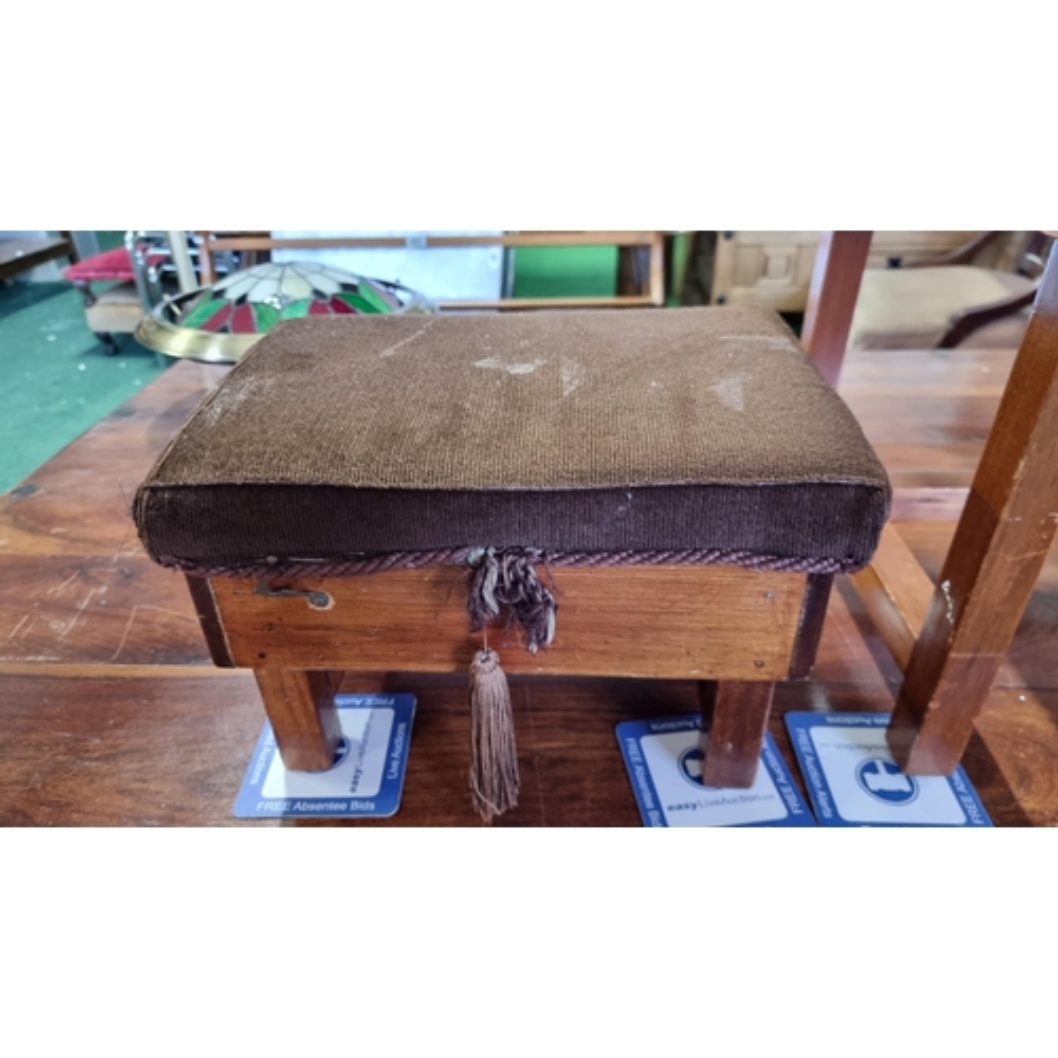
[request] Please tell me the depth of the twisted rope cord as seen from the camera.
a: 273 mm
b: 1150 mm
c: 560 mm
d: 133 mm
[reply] c
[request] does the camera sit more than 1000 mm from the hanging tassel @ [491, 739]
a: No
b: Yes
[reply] a
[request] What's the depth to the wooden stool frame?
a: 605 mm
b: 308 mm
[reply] a
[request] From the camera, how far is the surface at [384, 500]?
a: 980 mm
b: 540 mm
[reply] b
